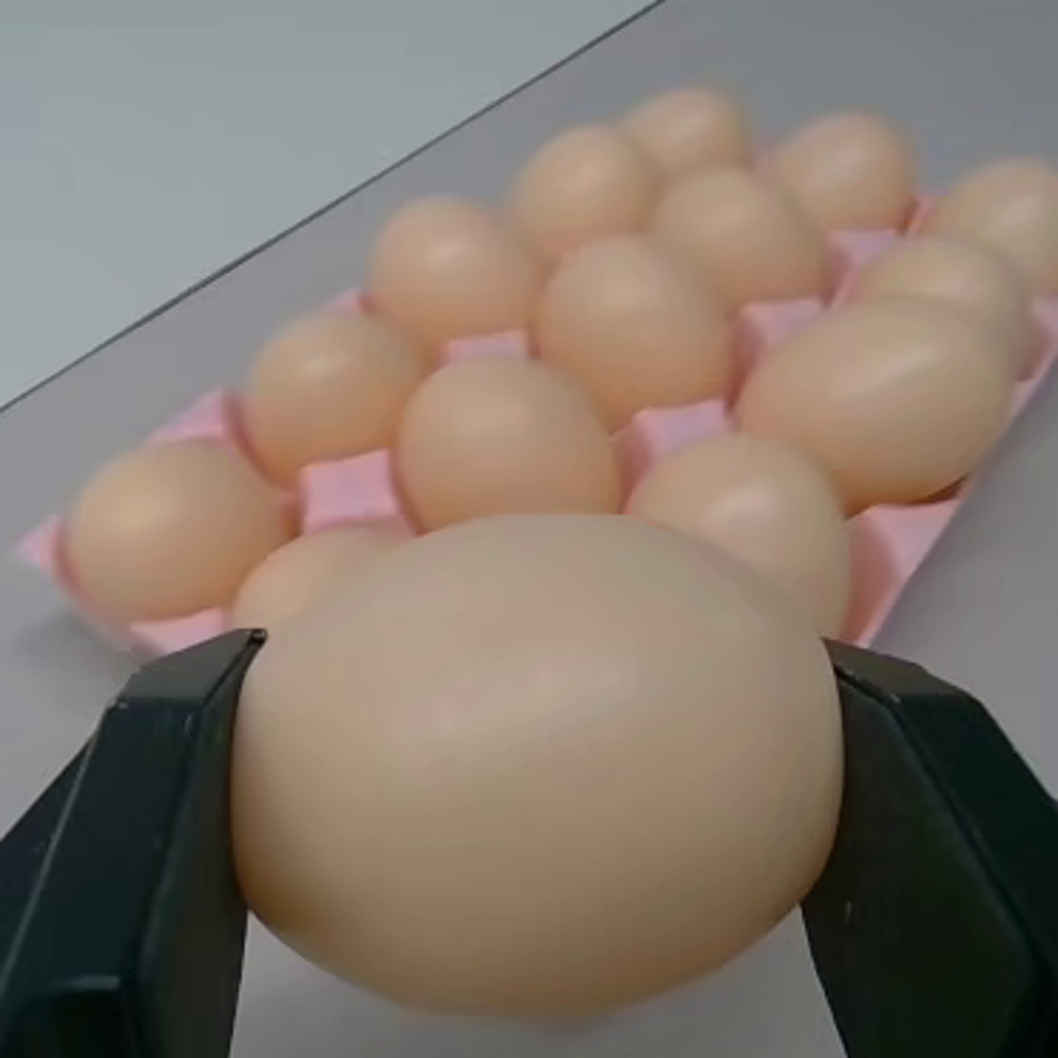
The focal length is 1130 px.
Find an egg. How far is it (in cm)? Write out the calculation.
Position in the image: (888, 391)
Edges: (800, 331), (974, 464)
Size in pixels = √((974 − 800)² + (464 − 331)²) = 219 px
Physical size ≈ 3.9 cm
Distance = focal length × physical size / size in pixels = 1130 × 3.9 / 219 = 20.1 cm
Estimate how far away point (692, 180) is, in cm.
24.9
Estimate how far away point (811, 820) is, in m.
0.082
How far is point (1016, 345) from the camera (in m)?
0.219
